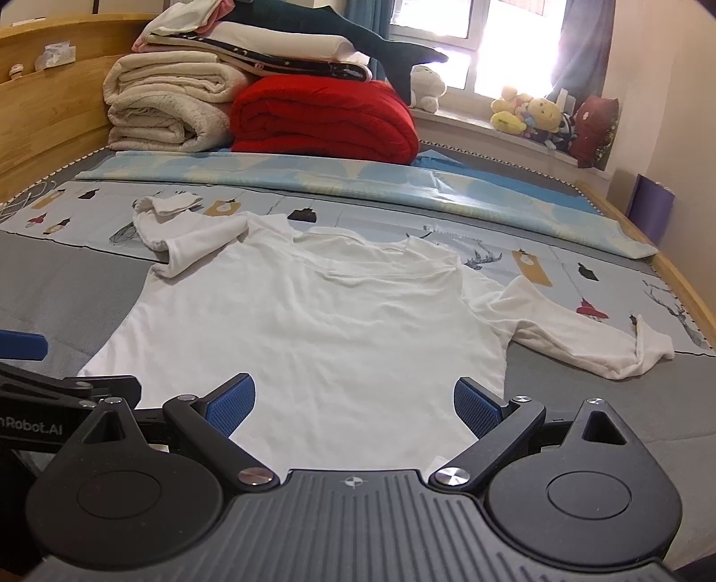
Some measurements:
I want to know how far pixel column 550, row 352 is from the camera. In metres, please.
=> Maybe 0.387 m.
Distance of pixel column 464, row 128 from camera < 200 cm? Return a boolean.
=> true
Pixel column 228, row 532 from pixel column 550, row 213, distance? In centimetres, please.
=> They're about 105.6 cm apart.
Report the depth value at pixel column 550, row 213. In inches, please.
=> That's 33.7 in.
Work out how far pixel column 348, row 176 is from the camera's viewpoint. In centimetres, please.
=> Roughly 83.6 cm.
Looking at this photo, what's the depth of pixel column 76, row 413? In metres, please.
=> Looks like 0.076 m.
